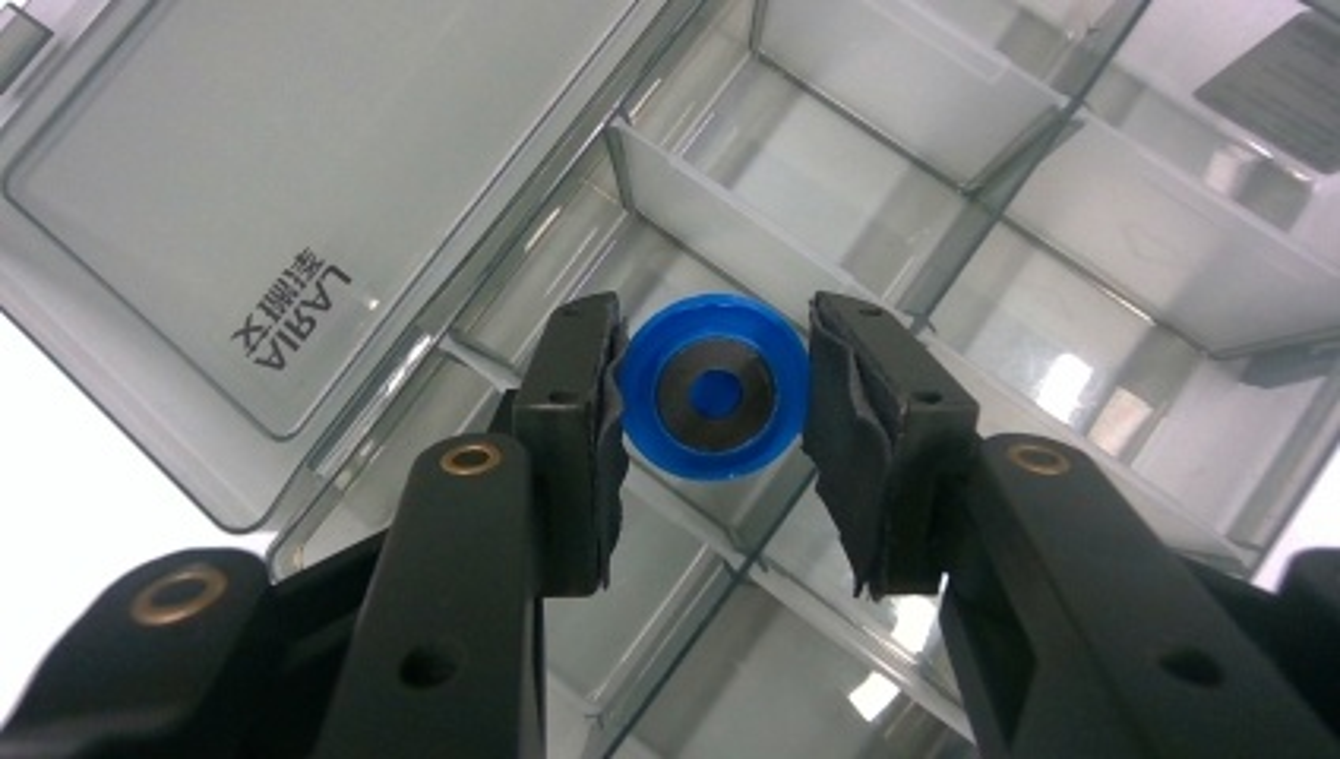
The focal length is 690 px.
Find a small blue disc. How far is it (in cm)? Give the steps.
Location: (712, 377)
Endpoints: (714, 295), (714, 479)
Size in pixels = 479 − 295 = 184 px
Physical size ≈ 2.6 cm
Depth = focal length × physical size / size in pixels = 690 × 2.6 / 184 = 9.8 cm
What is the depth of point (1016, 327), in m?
0.155
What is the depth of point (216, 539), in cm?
15.5
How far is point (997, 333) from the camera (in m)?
0.155
